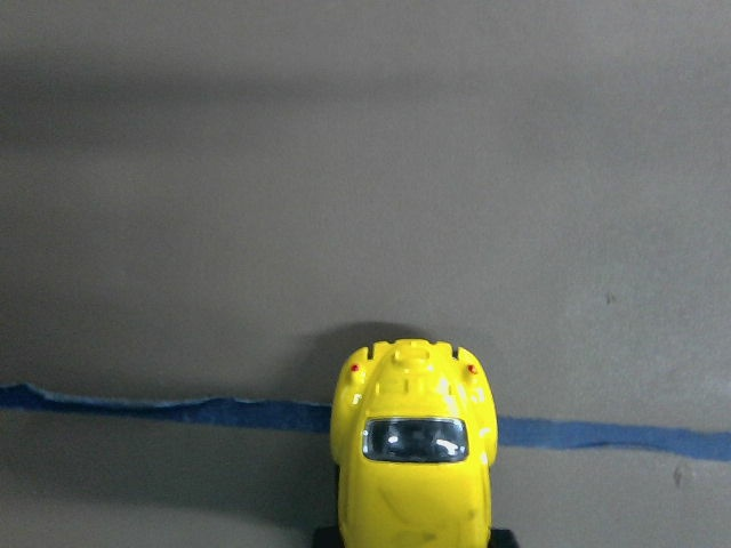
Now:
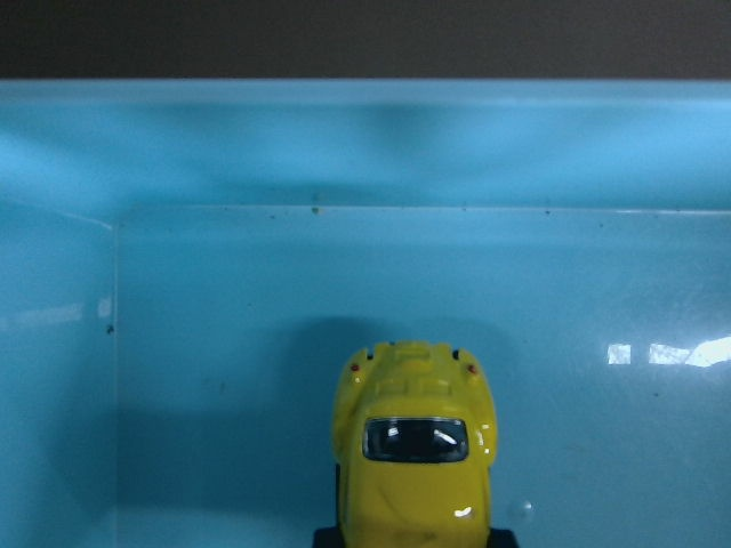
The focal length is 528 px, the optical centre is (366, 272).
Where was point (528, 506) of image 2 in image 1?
out of view
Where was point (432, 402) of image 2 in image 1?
moved
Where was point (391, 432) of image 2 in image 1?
moved
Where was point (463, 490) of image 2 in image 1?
moved
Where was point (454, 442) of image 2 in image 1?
moved
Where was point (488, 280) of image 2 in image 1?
out of view
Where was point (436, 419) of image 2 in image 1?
moved
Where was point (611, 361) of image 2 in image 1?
out of view
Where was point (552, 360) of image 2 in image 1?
out of view
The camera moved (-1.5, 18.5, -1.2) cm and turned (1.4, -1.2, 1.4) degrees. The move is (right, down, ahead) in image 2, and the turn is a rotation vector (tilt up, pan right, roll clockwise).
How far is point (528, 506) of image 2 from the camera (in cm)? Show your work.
Same point in image 1: out of view, so can't triangulate
Depth by eye ~ 19.4 cm
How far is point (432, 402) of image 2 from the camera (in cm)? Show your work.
Same point in image 1: it moved, so can't triangulate
Depth by eye ~ 13.0 cm
